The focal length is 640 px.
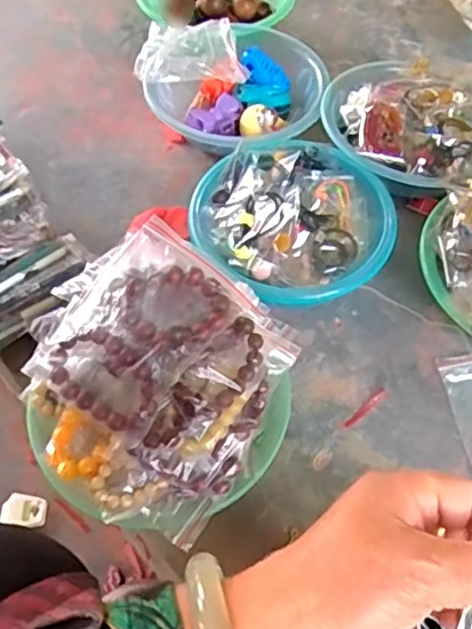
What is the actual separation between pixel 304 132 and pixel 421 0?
1.482ft

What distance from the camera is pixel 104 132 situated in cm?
87.4

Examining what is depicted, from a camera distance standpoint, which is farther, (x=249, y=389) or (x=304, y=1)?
(x=304, y=1)

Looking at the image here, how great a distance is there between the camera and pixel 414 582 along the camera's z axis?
9.33 inches

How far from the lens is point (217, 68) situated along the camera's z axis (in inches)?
33.28

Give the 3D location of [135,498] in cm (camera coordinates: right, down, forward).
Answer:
(-8.4, 15.4, 54.6)

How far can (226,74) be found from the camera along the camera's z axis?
849 millimetres

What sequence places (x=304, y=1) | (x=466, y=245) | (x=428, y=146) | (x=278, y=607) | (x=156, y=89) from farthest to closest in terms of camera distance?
(x=304, y=1)
(x=156, y=89)
(x=428, y=146)
(x=466, y=245)
(x=278, y=607)

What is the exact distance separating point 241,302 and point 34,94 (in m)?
0.560

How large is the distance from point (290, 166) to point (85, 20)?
52.2cm

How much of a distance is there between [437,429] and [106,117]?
0.597 metres

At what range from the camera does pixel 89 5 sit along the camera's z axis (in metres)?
1.039

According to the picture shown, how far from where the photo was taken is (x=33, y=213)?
74.6cm

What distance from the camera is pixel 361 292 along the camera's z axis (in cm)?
73.8

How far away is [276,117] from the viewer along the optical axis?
83.3cm

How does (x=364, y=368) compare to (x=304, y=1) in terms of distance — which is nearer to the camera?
(x=364, y=368)

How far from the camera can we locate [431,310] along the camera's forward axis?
2.375ft

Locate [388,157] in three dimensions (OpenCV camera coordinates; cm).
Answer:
(17.8, -18.4, 73.9)

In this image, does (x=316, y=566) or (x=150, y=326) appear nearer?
(x=316, y=566)

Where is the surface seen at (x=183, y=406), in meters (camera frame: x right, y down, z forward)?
(-0.041, 0.072, 0.507)

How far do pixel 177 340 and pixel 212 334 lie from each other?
0.096ft

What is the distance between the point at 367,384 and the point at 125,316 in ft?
0.952

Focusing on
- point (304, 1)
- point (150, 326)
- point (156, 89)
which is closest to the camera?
point (150, 326)
